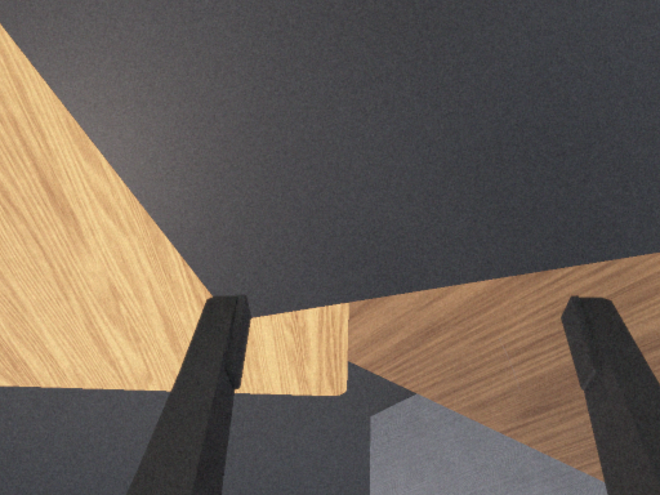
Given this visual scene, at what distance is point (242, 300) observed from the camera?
108 millimetres

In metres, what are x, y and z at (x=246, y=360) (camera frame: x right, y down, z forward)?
(-0.054, 0.073, 0.369)

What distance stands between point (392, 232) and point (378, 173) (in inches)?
1.19

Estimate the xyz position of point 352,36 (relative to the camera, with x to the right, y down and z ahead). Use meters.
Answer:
(0.006, -0.060, 0.158)

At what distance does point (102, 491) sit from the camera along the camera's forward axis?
246.6 centimetres

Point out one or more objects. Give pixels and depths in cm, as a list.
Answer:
- box (374,93): 17.1 cm

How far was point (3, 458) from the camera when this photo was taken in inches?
87.80

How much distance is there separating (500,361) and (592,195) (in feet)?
0.608

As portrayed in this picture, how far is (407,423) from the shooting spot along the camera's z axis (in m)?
1.674

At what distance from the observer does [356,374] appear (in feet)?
5.388

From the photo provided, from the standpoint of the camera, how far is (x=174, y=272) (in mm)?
306

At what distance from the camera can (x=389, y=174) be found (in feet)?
0.639

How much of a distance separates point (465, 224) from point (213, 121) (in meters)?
0.099

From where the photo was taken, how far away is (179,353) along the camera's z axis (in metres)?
0.367
